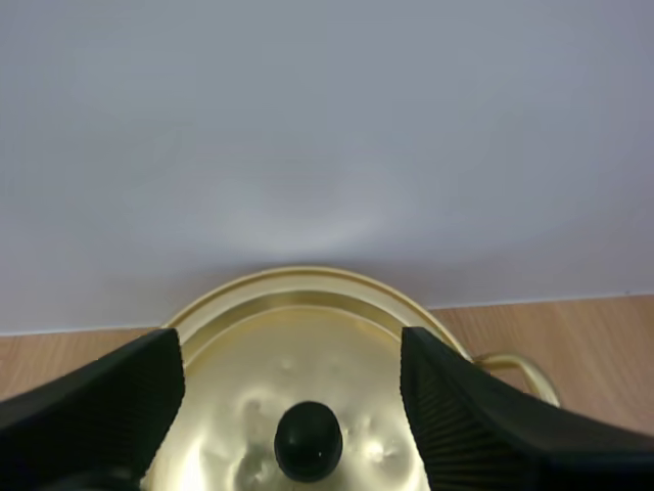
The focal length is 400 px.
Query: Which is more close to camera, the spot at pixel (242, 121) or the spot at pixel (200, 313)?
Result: the spot at pixel (242, 121)
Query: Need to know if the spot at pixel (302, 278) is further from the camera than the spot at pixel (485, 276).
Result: no
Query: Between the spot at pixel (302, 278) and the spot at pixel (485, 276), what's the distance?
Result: roughly 119 mm
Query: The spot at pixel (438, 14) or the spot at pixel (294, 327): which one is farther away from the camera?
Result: the spot at pixel (294, 327)
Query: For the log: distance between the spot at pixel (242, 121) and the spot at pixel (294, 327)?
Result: roughly 108 mm
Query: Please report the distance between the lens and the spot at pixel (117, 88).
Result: roughly 117 mm
